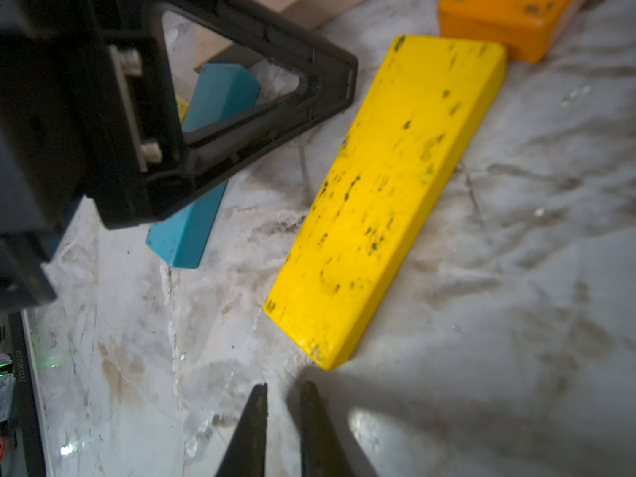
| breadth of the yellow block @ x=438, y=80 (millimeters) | 30 |
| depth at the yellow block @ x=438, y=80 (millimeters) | 75 |
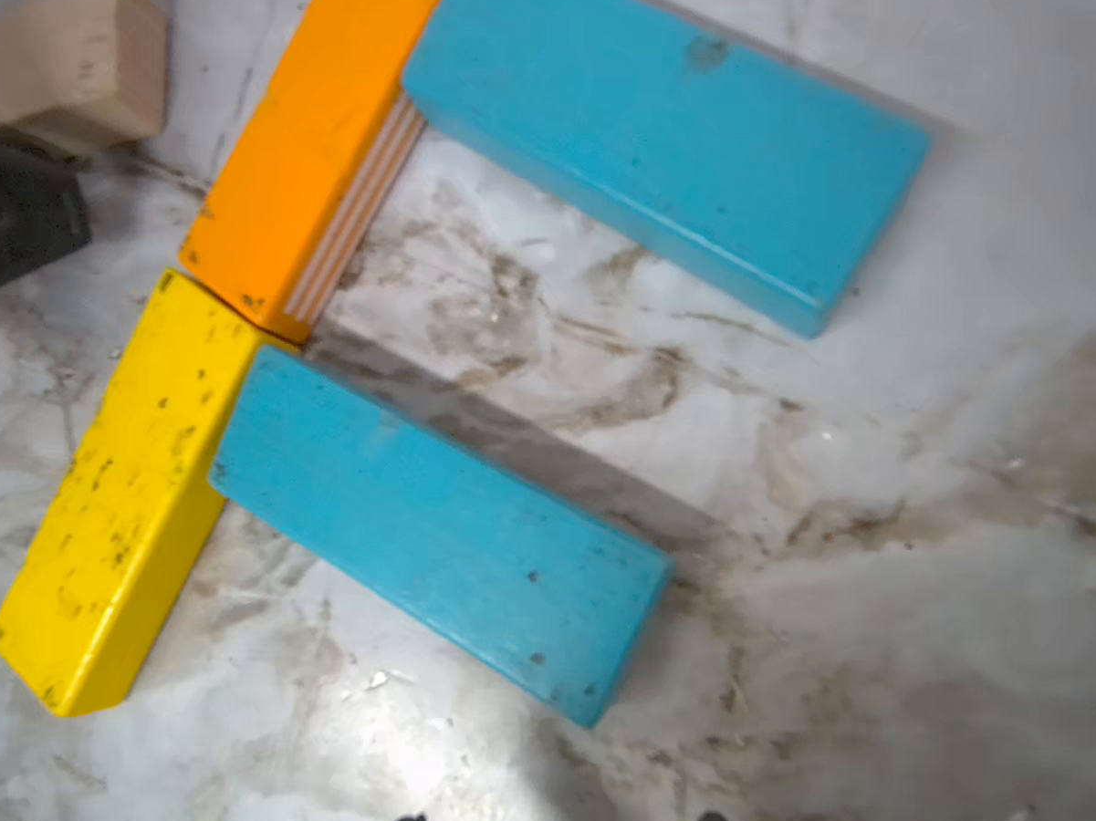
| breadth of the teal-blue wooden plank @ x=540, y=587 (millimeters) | 29 |
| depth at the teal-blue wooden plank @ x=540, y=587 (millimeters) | 102 |
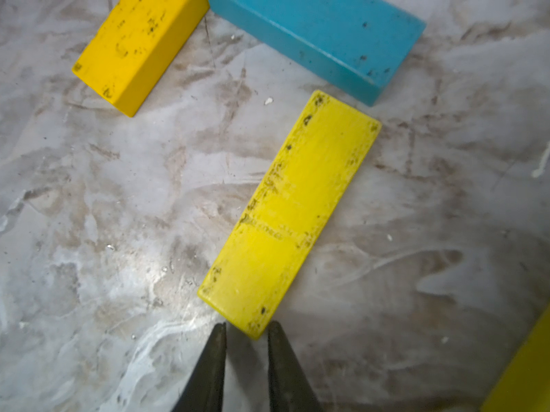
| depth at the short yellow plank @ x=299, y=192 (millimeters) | 88 |
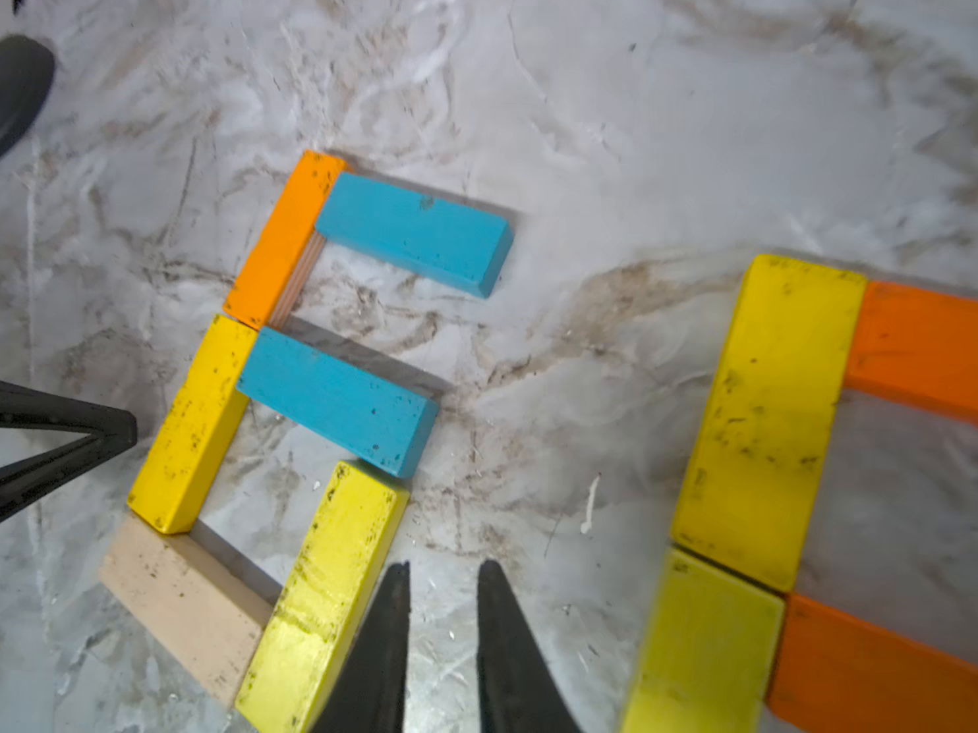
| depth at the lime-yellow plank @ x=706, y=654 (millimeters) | 120 |
